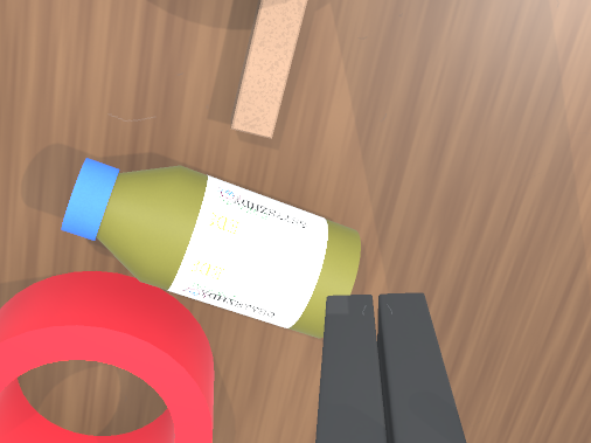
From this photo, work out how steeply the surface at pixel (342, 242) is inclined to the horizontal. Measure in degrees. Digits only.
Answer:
66
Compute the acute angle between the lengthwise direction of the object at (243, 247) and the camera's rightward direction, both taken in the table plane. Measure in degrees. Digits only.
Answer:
23
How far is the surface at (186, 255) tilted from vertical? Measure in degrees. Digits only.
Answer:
87
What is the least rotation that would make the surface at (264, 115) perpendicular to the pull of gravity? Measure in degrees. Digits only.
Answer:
0
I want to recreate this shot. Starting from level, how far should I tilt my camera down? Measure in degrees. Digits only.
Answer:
67
